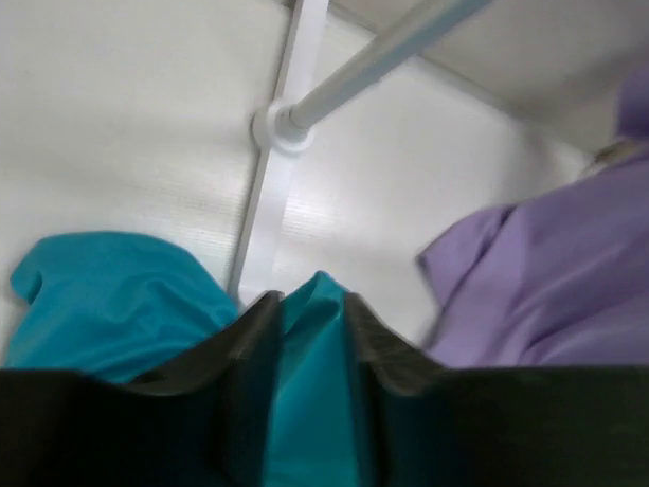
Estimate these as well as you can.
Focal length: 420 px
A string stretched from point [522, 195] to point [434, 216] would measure 19 centimetres.
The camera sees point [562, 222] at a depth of 53 centimetres.
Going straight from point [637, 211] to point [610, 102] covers 25 centimetres.
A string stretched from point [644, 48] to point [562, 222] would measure 24 centimetres.
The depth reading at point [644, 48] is 52 centimetres.
